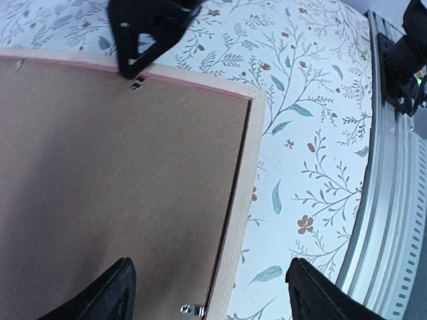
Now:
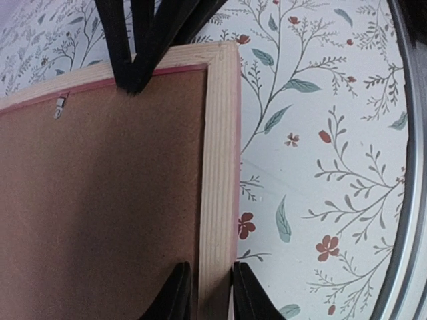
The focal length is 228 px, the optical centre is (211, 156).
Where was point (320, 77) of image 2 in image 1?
[314, 108]
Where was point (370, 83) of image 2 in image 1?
[346, 121]
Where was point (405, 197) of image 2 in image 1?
[361, 203]
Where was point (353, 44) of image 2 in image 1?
[340, 92]
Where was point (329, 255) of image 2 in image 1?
[306, 231]
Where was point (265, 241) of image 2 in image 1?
[262, 210]
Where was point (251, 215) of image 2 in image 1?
[255, 188]
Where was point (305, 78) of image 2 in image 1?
[303, 106]
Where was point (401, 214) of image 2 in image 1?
[358, 214]
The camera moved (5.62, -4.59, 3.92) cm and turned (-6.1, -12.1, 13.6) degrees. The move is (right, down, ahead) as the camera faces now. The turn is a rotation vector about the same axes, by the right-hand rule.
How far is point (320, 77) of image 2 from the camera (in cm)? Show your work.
Same point in image 1: (314, 108)
Lens distortion: too large to triangulate
Estimated depth ~ 16.2 cm
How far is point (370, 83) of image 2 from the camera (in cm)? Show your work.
Same point in image 1: (346, 121)
Lens distortion: too large to triangulate
Estimated depth ~ 15.4 cm
